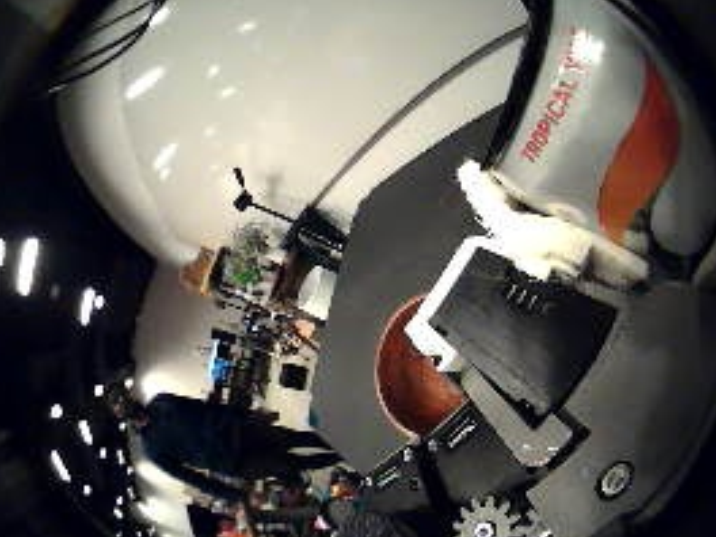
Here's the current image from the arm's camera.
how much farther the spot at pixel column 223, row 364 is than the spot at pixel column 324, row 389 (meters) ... 3.308
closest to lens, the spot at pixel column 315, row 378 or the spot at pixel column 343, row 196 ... spot at pixel column 315, row 378
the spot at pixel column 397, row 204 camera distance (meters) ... 0.642
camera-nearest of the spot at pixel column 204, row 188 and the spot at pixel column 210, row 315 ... spot at pixel column 204, row 188
